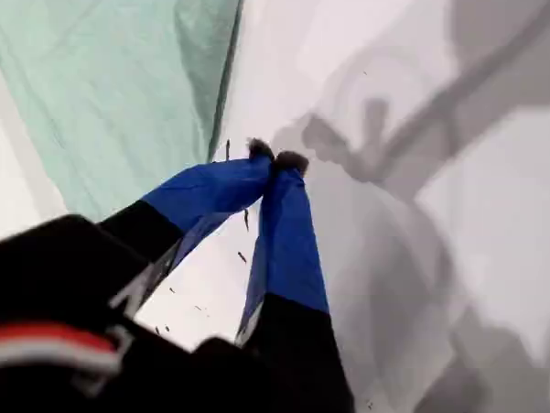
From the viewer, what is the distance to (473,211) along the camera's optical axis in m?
0.162

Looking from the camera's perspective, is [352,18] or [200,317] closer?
[352,18]

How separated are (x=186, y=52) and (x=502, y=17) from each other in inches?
5.83

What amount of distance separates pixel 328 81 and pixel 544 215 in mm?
94

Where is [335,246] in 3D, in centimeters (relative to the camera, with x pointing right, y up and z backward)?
(2.7, -1.8, -19.9)

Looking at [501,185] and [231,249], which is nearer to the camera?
[501,185]

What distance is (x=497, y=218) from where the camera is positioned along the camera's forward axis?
0.157 metres

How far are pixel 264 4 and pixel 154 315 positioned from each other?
19.9 cm

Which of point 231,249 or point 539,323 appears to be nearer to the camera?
point 539,323

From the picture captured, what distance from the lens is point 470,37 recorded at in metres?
0.153

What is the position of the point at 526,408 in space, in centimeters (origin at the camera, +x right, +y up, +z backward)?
(8.9, -7.2, -16.2)

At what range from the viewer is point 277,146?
0.209m

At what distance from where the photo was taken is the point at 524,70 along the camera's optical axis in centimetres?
14.5

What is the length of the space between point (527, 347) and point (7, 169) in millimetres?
403

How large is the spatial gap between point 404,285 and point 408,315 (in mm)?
13

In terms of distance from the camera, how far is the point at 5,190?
0.400m

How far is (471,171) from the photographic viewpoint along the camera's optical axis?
16.0cm

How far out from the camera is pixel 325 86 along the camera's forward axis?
0.189m

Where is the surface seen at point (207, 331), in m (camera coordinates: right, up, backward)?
(-0.040, -0.073, -0.264)

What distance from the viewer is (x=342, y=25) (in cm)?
18.0

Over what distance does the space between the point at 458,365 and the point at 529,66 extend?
0.110 m
